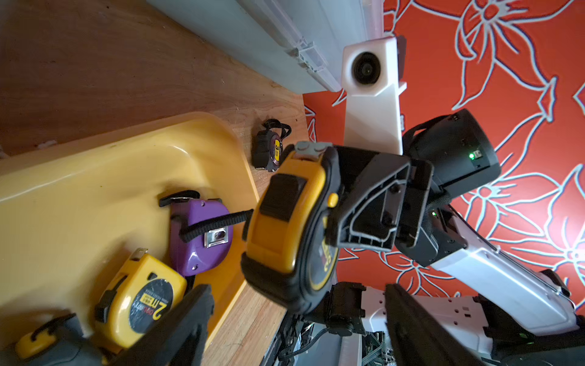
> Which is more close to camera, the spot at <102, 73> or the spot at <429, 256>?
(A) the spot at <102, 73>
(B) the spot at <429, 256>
A
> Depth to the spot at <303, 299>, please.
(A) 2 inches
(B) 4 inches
B
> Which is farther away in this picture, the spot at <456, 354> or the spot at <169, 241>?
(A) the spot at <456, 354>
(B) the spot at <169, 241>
B
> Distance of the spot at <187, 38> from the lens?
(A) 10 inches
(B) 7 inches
A
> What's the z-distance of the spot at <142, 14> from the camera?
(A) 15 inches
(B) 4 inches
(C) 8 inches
C
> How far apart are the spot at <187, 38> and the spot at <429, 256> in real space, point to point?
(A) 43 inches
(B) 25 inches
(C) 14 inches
C
